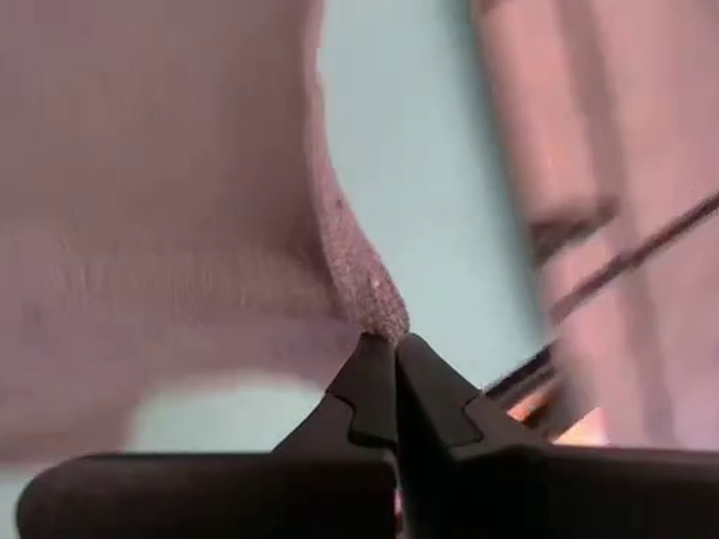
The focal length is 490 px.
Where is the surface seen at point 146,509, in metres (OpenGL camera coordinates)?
(-0.015, -0.017, -0.034)

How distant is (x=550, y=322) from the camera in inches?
20.53

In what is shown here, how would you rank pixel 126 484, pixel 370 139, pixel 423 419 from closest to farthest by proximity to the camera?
pixel 126 484
pixel 423 419
pixel 370 139

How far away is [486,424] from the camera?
6.6 cm

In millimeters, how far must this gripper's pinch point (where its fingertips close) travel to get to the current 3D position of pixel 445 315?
348

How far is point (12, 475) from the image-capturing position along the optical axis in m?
0.266

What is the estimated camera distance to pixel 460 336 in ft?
1.504

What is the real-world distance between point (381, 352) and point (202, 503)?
0.060 metres

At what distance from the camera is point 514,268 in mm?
492

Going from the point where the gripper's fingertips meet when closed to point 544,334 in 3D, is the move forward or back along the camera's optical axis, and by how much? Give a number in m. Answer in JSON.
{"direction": "forward", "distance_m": 0.406}

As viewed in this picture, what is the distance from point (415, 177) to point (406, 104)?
6.3 cm

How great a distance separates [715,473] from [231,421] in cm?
33.0

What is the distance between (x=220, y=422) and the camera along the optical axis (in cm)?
32.8

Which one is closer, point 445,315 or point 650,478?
point 650,478

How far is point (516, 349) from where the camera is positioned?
0.494m

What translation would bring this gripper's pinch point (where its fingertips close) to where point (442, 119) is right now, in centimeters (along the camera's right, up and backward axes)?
(6.9, 15.4, -33.3)

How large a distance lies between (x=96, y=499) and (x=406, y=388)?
54 mm

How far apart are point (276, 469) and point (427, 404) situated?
4.0cm

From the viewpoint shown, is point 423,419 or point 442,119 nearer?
point 423,419

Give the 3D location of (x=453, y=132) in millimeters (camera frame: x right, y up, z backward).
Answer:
(85, 125, -449)

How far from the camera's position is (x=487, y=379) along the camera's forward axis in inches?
18.70

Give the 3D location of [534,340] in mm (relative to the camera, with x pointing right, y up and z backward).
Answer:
(178, -73, -507)

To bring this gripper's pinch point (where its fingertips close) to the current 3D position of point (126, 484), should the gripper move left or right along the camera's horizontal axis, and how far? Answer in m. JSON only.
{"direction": "left", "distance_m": 0.021}

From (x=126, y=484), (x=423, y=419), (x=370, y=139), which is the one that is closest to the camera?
(x=126, y=484)

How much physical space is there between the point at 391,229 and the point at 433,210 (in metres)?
0.051

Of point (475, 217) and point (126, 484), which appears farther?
point (475, 217)

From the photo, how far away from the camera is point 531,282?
504mm
